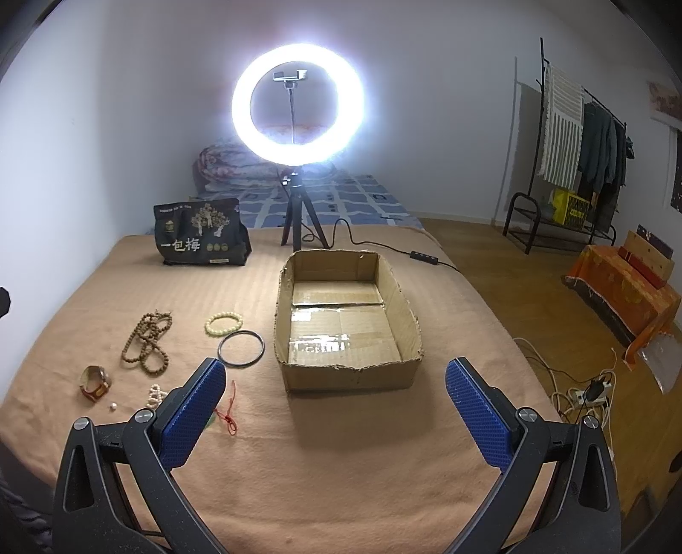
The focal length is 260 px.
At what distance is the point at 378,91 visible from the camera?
4.462 feet

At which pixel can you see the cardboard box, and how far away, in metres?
(348,324), 0.401 metres

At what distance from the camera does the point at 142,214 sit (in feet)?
2.46

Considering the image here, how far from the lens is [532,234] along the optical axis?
140.8cm

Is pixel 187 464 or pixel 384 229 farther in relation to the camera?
pixel 384 229

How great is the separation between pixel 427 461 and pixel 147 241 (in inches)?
33.81

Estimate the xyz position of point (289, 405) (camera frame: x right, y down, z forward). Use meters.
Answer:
(-0.055, 0.145, 0.285)

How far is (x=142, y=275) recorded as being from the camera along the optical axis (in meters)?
0.50

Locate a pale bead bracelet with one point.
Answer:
(224, 323)

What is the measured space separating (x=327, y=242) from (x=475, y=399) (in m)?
0.61

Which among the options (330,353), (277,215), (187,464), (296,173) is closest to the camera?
(187,464)

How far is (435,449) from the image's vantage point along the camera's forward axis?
0.771 ft

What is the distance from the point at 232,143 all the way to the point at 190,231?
2.623ft

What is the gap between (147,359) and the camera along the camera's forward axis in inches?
12.33

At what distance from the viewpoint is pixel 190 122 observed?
981 mm

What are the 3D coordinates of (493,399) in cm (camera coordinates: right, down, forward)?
(5.4, 3.9, 7.1)

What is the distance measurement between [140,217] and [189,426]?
0.98 metres

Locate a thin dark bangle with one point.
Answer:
(241, 348)

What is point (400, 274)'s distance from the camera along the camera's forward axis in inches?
21.51

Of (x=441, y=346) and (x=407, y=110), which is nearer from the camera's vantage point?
(x=441, y=346)
